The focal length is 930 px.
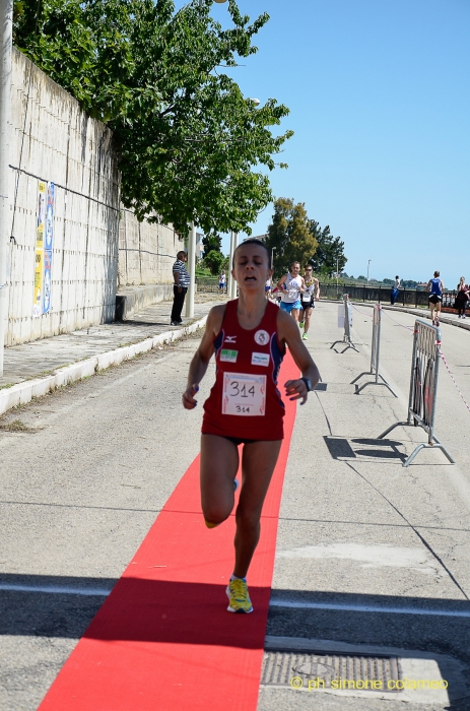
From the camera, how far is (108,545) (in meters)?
5.66

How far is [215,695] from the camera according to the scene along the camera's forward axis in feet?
12.4

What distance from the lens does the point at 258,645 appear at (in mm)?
4227

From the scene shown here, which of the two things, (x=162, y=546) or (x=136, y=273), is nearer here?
(x=162, y=546)

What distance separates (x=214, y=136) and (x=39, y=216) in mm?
7325

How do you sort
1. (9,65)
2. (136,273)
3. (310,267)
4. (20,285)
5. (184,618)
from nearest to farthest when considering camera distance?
1. (184,618)
2. (9,65)
3. (20,285)
4. (310,267)
5. (136,273)

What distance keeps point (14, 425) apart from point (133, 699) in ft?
20.1

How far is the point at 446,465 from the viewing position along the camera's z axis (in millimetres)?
8523

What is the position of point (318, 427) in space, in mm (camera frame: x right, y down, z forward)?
(937, 805, 10414)

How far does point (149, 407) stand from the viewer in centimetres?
1116

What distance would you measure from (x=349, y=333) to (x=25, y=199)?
8.46 meters

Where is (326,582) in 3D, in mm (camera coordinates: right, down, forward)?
(510, 1266, 5164)

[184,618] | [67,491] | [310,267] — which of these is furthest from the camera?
[310,267]

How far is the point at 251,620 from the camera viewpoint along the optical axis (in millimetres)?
4543

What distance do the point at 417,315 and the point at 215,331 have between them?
40770 mm

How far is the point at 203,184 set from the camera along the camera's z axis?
72.2 feet

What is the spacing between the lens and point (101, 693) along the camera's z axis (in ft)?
12.2

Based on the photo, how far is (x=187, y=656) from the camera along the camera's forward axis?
411 centimetres

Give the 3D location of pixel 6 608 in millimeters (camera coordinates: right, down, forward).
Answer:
(-1126, 1249, 4562)

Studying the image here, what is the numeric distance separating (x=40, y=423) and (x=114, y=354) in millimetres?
5594

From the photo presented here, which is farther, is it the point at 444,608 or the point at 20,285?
the point at 20,285

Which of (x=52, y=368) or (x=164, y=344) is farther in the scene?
(x=164, y=344)

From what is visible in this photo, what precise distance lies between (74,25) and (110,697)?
59.4 ft
